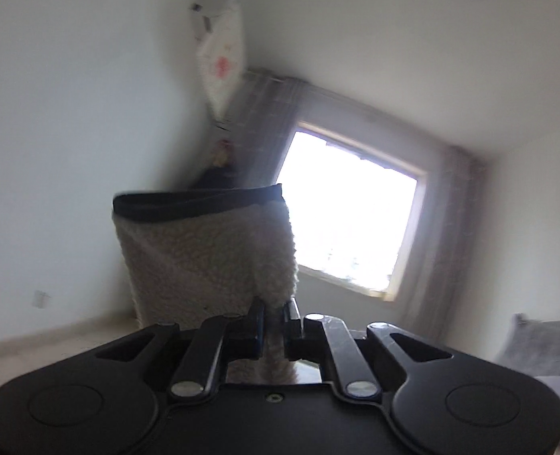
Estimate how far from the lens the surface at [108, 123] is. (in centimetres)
113.8 centimetres.
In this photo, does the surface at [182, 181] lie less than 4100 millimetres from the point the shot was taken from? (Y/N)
Y.
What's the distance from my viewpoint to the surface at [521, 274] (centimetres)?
162.9 centimetres.
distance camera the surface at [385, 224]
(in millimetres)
2666 millimetres.
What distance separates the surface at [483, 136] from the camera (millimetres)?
2111 millimetres.
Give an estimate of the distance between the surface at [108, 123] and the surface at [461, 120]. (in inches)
101.5 inches.
